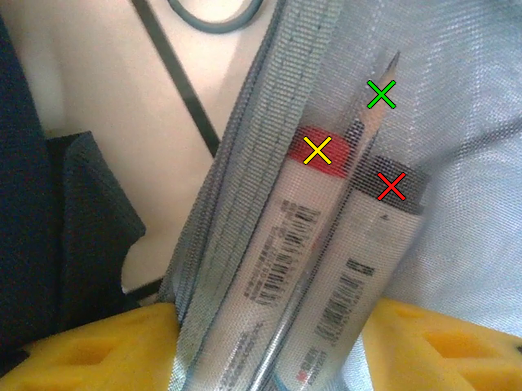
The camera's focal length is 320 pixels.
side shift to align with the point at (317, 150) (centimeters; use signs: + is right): 1.0
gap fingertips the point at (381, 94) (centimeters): 6.7
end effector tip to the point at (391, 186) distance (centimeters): 5.1
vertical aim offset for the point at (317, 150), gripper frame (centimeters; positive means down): -5.0
